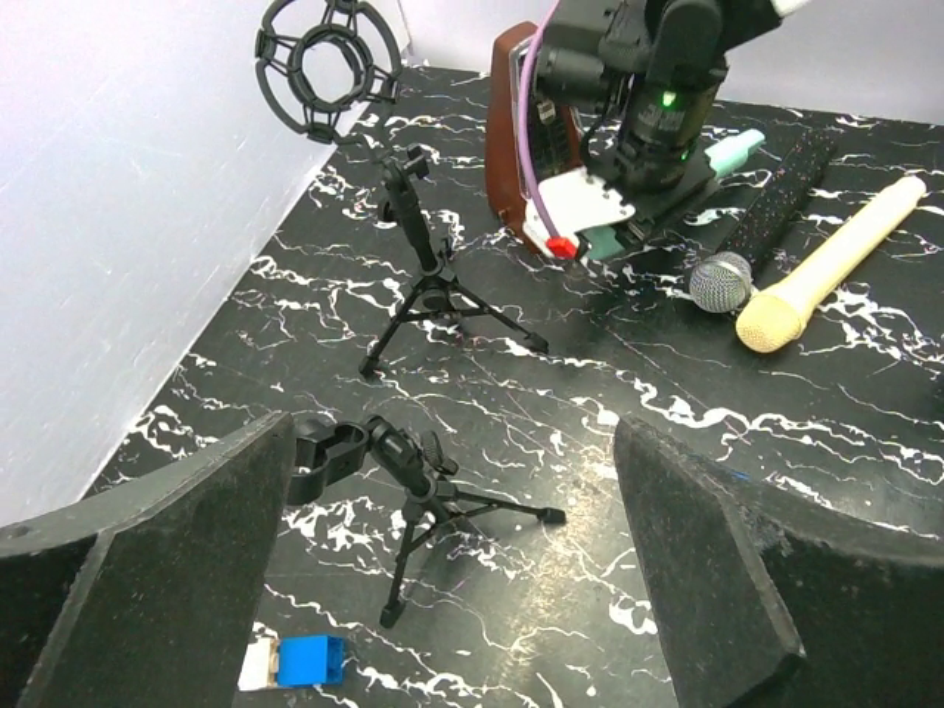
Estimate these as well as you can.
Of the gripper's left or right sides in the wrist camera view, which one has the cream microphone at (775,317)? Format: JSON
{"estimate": "right"}
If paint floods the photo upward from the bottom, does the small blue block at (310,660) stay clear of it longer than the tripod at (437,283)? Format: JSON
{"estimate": "no"}
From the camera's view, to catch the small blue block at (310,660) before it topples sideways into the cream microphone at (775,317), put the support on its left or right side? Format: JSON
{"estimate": "right"}
